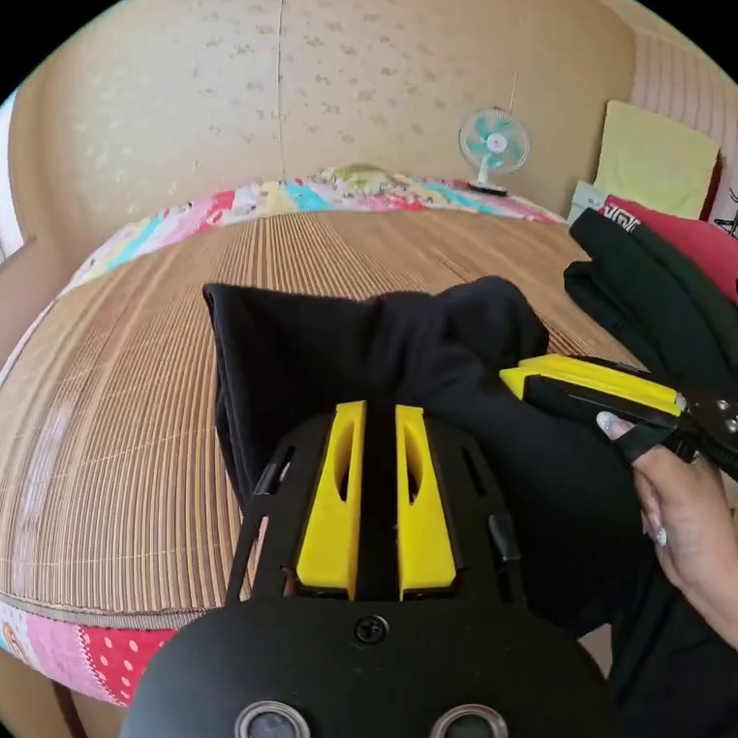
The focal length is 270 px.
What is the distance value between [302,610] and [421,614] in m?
0.03

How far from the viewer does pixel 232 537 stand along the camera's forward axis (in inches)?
7.85

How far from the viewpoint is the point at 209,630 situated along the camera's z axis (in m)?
0.04

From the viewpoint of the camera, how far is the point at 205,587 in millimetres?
164

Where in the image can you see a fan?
[493,146]

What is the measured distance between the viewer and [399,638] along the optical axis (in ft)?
0.12

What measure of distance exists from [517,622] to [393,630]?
2.7 cm

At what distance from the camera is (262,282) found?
1.673 feet

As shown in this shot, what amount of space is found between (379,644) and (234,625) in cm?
3.1

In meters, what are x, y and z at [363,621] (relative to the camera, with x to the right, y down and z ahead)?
(-0.002, 0.050, 0.040)

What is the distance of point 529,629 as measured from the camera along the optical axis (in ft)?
0.11

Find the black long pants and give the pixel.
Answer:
[380, 369]

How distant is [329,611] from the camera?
1.64 inches

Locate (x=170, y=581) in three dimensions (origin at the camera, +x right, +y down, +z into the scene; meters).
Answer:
(-0.190, 0.183, 0.162)

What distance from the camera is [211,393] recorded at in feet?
1.04
